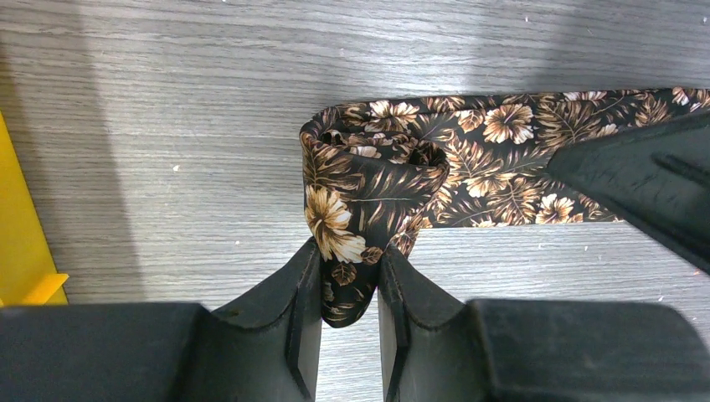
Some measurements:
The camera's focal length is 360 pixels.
Depth to the spot at (x=331, y=187), please. (in inches) Format: JSON

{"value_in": 4.3}

Guess how far the spot at (x=356, y=141) is from the lens. (in inches) Format: JSON

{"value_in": 5.2}

Please verify whether the lens is less than 0.6 in from the spot at (x=27, y=349). Format: JSON

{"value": false}

camera to the spot at (x=521, y=221) distance pls
(in inches) Format: JSON

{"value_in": 7.9}

How far away from the viewer does the spot at (x=388, y=145) sit in inches? Format: JSON

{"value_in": 5.3}

